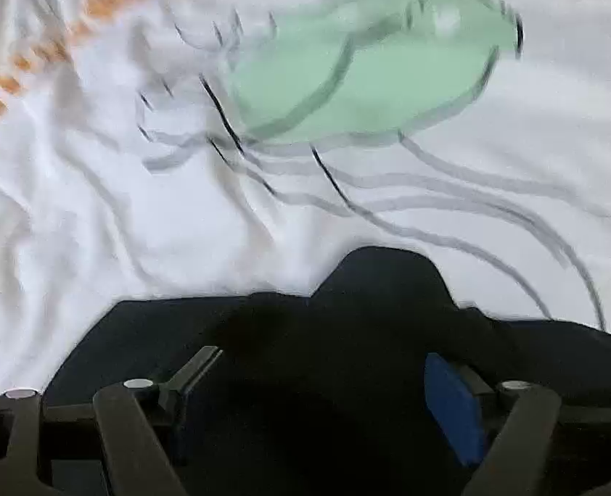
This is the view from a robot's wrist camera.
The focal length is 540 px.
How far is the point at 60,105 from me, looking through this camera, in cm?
43.2 centimetres.
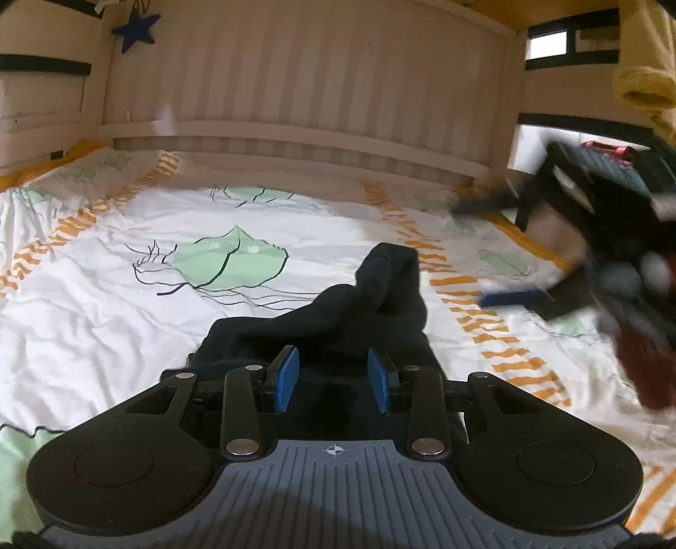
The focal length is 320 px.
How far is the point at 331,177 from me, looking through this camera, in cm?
116.4 centimetres.
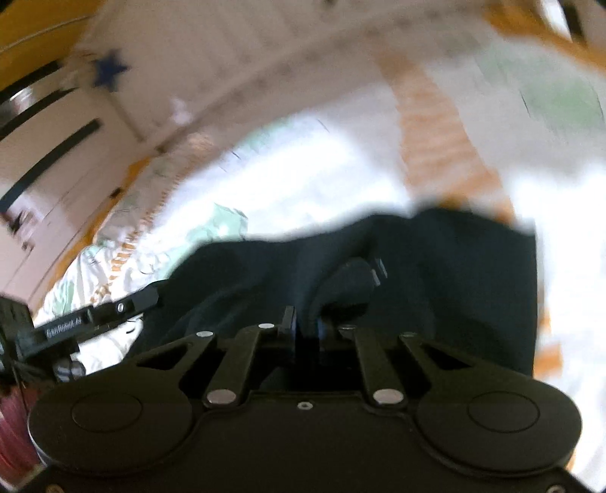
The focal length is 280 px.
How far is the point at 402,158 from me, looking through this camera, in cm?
34.6 centimetres.
